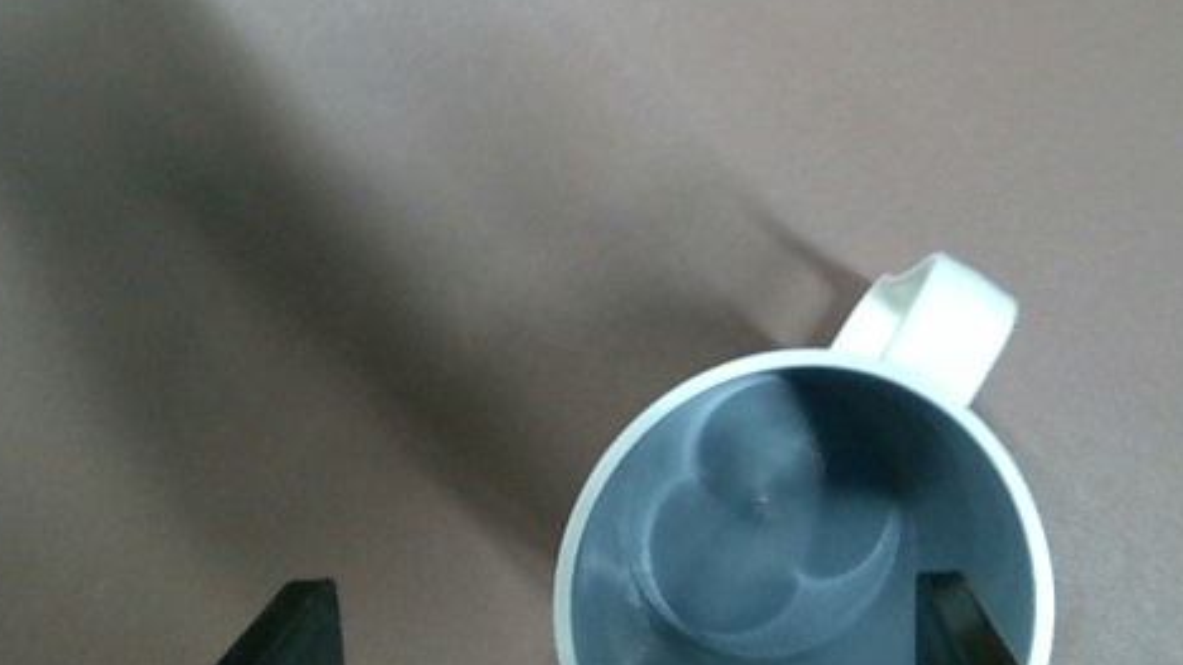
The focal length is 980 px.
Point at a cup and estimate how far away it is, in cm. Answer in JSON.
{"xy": [754, 527], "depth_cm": 24.2}
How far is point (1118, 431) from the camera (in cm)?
25.7
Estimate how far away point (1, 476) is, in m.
0.254
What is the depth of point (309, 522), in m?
0.252
